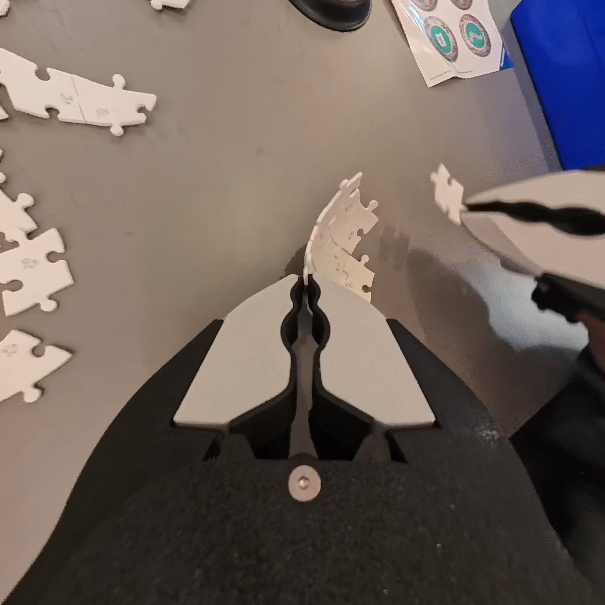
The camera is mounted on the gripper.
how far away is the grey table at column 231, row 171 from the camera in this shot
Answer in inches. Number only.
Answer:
6.6
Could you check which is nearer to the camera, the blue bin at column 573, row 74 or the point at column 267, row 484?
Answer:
point at column 267, row 484
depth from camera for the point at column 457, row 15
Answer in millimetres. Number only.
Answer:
260
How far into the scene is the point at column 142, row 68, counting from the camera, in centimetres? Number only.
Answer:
15.4
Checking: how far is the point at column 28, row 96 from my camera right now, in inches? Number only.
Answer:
5.1
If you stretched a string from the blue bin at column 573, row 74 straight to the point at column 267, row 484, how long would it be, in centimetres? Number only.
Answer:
44.9
